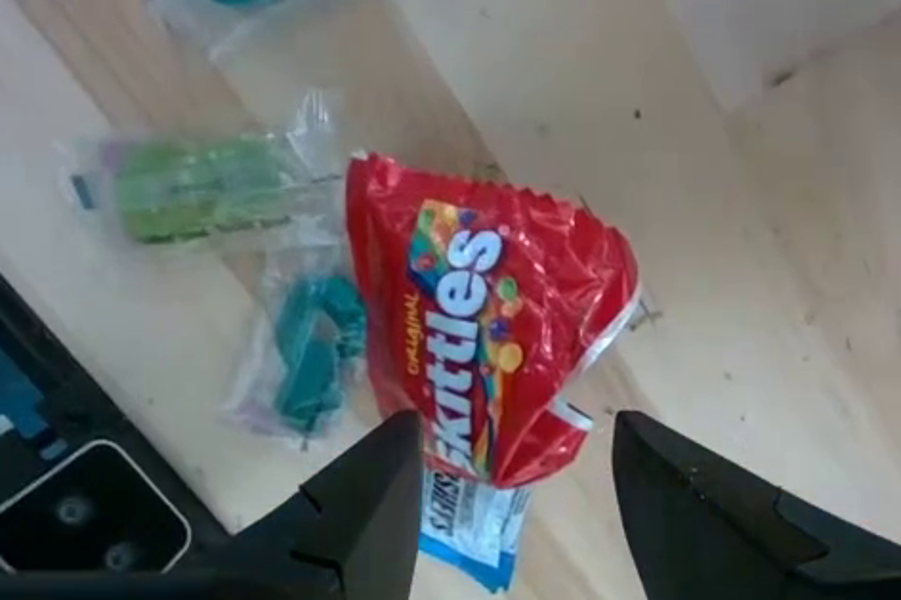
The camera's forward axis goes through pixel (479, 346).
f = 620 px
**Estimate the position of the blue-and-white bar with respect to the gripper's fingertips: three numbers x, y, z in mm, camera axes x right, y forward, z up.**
[-12, 51, -31]

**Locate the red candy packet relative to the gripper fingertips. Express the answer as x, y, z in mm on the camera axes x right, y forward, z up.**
[-8, 14, 18]

